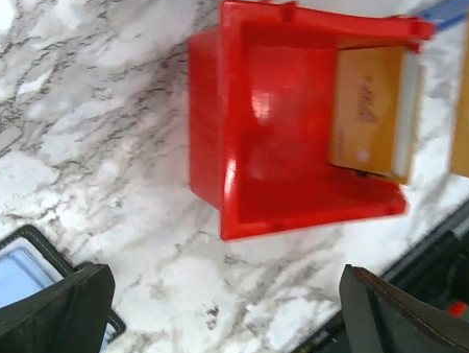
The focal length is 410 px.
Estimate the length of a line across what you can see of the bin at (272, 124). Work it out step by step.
True span ≈ 11.6 cm
Edge pixels: (301, 226), (312, 9)
Span in the image = √((312 - 301)² + (226 - 9)²) = 217 px
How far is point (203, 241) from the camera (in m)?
0.309
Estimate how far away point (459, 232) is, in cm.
45.0
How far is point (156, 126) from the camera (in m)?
0.266
